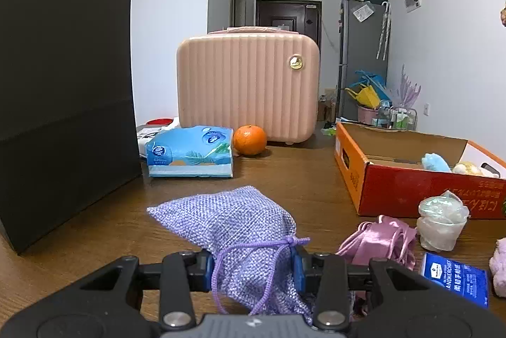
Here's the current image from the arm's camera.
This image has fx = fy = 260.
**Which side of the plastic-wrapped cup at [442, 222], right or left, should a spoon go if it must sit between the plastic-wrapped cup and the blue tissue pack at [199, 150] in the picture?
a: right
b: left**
b

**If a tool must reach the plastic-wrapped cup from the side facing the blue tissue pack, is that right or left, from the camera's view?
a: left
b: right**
a

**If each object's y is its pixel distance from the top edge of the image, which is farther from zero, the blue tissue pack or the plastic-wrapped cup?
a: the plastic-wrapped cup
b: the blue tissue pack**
a

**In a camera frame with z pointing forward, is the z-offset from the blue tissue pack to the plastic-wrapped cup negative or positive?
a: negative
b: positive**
a

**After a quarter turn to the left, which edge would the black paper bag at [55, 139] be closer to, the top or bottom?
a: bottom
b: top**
a

